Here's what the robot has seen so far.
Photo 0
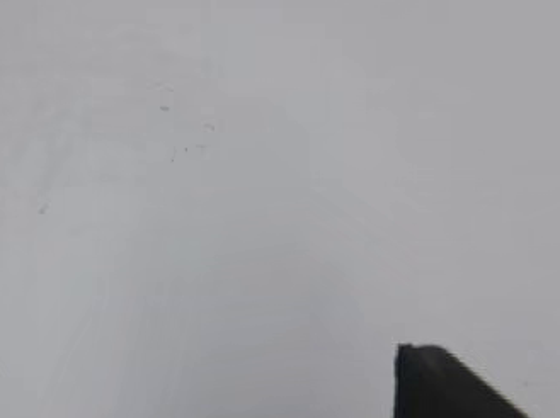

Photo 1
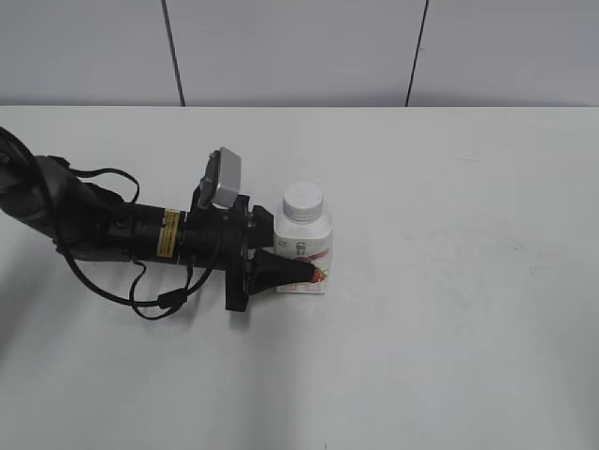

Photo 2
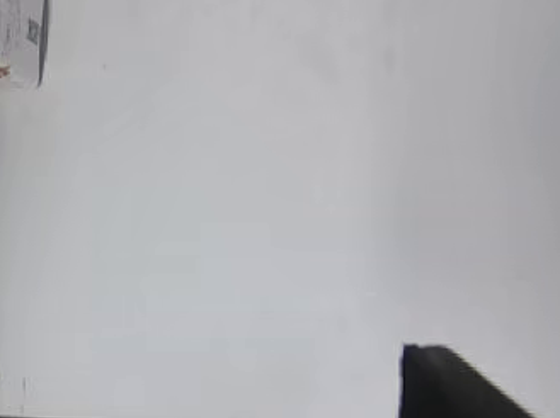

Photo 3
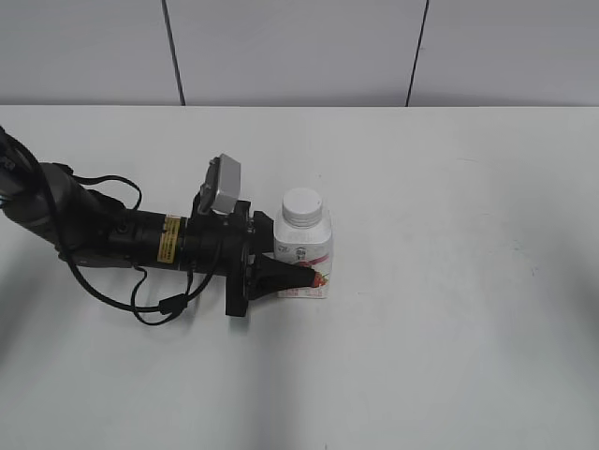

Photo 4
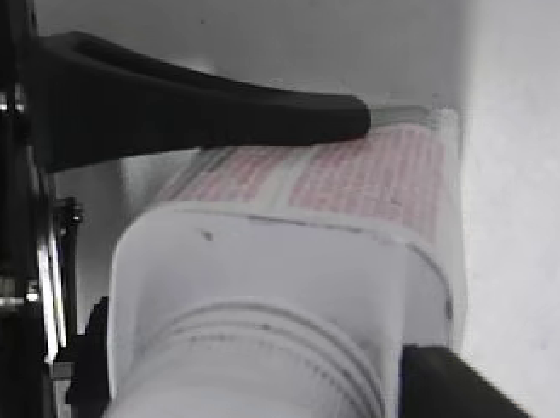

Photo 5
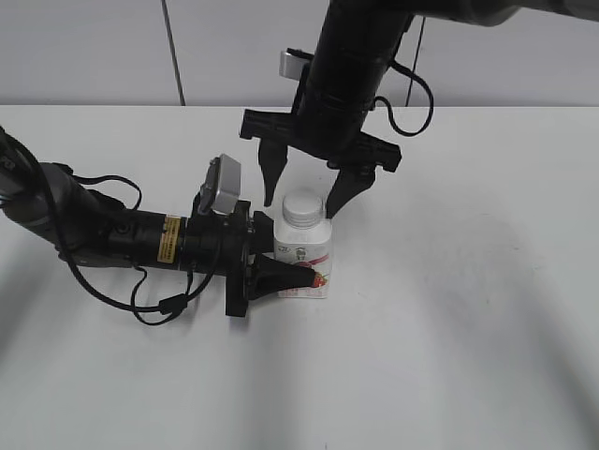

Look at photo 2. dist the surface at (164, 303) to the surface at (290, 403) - 7.6 cm
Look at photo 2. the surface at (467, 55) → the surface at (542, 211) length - 7.1 cm
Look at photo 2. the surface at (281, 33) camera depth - 38.1 cm
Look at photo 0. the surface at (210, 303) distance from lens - 39.5 cm
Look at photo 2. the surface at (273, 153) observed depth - 37.9 cm
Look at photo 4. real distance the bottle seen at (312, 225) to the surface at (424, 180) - 3.4 cm
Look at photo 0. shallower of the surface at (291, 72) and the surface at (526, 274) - the surface at (526, 274)
